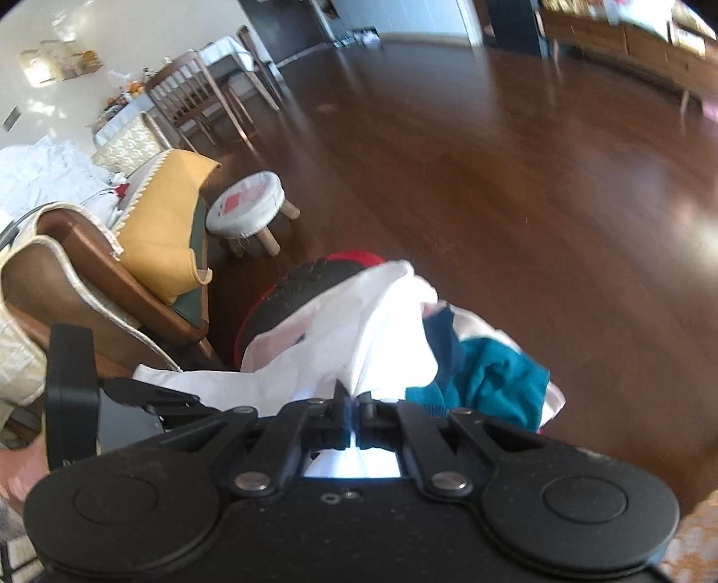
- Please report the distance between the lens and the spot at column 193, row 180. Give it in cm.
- ~92.1 centimeters.
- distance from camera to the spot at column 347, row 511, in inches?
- ~2.0 inches.
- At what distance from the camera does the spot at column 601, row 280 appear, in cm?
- ~60.5 centimeters.
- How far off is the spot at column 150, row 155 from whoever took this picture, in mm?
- ~899 millimeters.
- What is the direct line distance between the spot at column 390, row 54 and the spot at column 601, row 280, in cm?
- ~268.7 centimeters.
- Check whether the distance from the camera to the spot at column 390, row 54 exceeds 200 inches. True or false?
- False.
